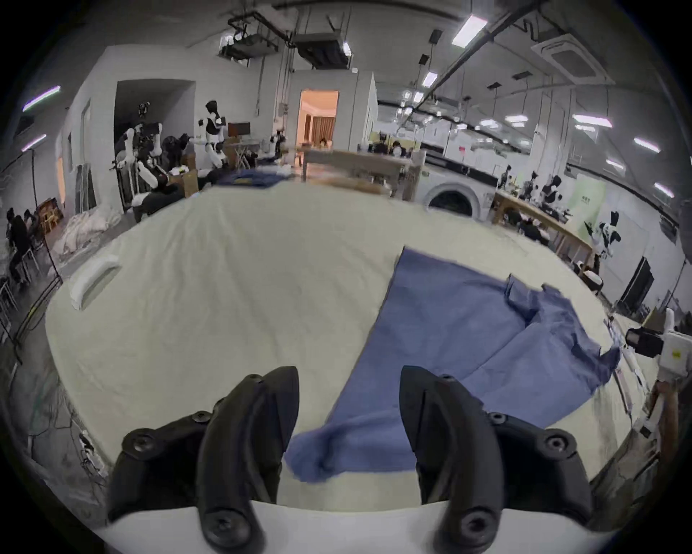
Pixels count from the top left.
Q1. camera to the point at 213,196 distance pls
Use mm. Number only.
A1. 644

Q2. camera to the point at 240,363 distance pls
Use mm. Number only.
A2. 202

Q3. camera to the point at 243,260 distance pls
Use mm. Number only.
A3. 348

